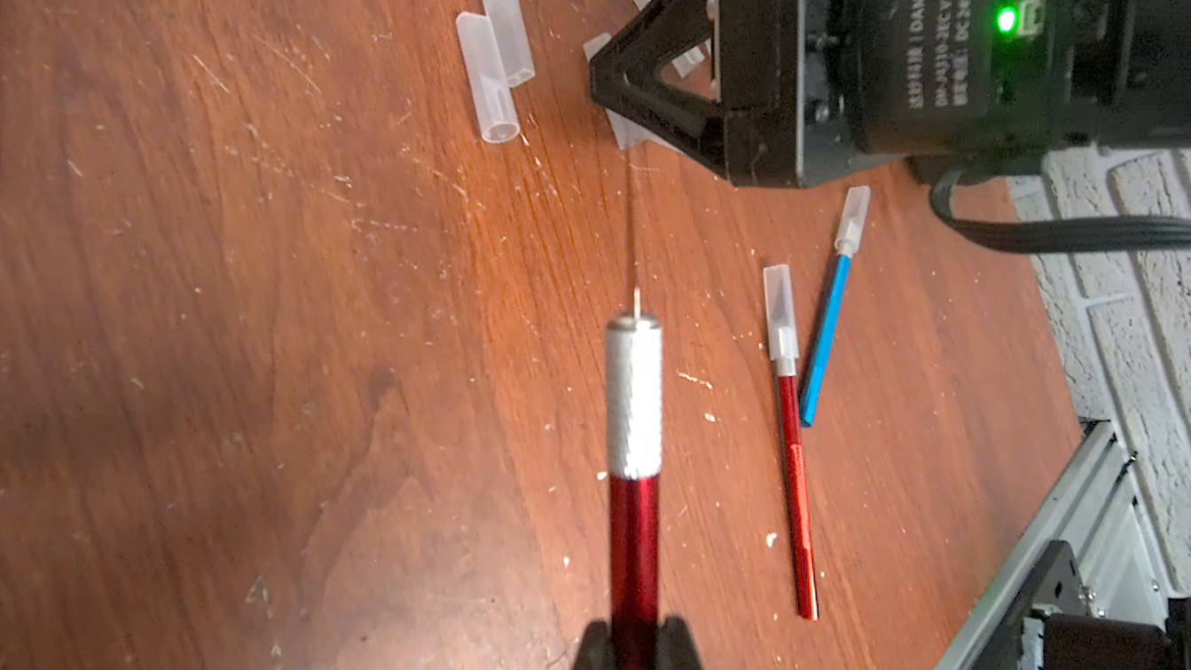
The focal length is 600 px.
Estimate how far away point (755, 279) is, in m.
0.28
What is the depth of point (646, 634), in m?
0.08
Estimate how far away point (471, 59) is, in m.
0.20
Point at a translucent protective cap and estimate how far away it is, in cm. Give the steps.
Pixel: (496, 114)
Endpoints: (469, 12), (503, 141)
Apparent size = sqrt((503 - 469)**2 + (141 - 12)**2) = 133 px
True size ~ 4.3 cm
Depth = focal length * true size / apparent size = 600 * 4.3 / 133 = 19.4 cm
